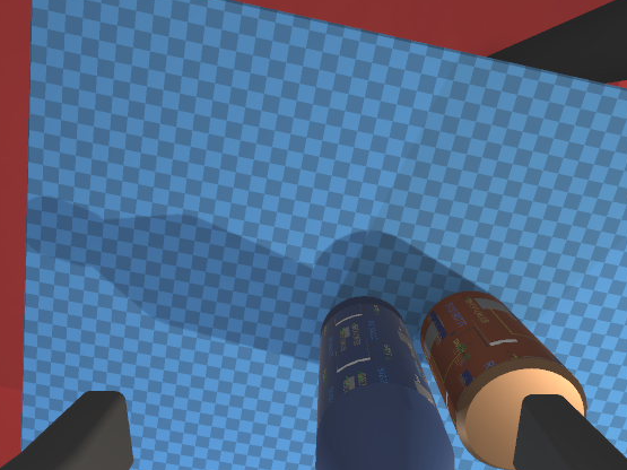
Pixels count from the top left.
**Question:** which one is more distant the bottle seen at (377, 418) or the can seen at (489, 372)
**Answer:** the can

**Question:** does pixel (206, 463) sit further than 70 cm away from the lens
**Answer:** no

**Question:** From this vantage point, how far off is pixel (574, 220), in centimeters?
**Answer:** 32.3 cm

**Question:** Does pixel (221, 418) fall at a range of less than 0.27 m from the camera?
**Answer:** no

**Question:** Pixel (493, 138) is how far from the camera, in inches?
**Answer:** 12.3 in

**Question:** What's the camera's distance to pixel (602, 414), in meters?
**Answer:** 0.361 m

